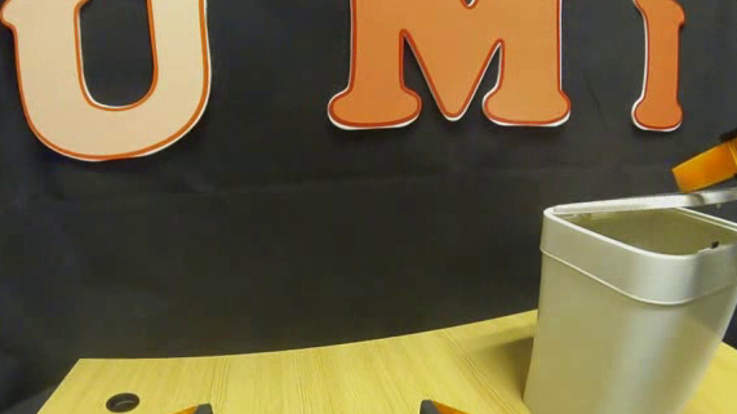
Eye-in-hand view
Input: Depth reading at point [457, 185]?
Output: 557 millimeters
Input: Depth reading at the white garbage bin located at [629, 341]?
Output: 300 millimeters
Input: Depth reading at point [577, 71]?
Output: 539 millimeters
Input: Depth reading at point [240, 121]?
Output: 459 millimeters
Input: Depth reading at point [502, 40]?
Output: 497 millimeters
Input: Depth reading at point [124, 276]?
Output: 489 millimeters
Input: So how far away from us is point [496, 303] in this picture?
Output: 656 millimeters
